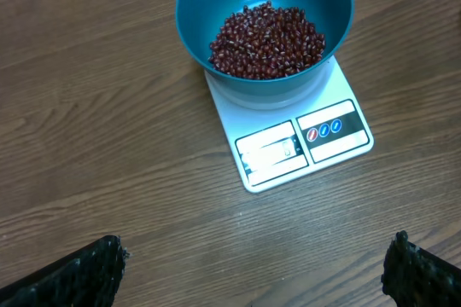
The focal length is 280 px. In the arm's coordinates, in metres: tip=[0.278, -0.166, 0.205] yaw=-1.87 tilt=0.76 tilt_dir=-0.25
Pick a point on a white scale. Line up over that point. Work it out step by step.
White scale: pixel (296, 131)
Where the gripper would land: (266, 245)
Gap right in the picture: about 0.033 m
Gap up in the picture: about 0.121 m
Picture right, in the arm's axes = (cos(yaw), sin(yaw)) = (cos(-1.87), sin(-1.87)) = (-0.295, -0.956)
Picture up, in the arm's axes = (-sin(yaw), cos(yaw)) = (0.956, -0.295)
Move = gap right * picture right + gap up * picture up = 0.033 * (-0.295, -0.956) + 0.121 * (0.956, -0.295) = (0.106, -0.067) m
Goal = tip + move = (0.278, -0.166) + (0.106, -0.067) = (0.384, -0.233) m
Distance to move = sqrt(0.106^2 + (-0.067)^2) = 0.125 m
Lined up to begin with (within 0.02 m)? 0.125 >= 0.02, so no
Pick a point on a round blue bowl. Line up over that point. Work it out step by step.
Round blue bowl: pixel (201, 15)
Where the gripper would land: (266, 245)
Gap right in the picture: about -0.070 m
Gap up in the picture: about 0.234 m
Picture right, in the arm's axes = (cos(yaw), sin(yaw)) = (cos(-1.87), sin(-1.87)) = (-0.295, -0.956)
Picture up, in the arm's axes = (-sin(yaw), cos(yaw)) = (0.956, -0.295)
Move = gap right * picture right + gap up * picture up = -0.070 * (-0.295, -0.956) + 0.234 * (0.956, -0.295) = (0.244, -0.002) m
Goal = tip + move = (0.278, -0.166) + (0.244, -0.002) = (0.522, -0.168) m
Distance to move = sqrt(0.244^2 + (-0.002)^2) = 0.244 m
Lined up to begin with (within 0.02 m)? 0.244 >= 0.02, so no
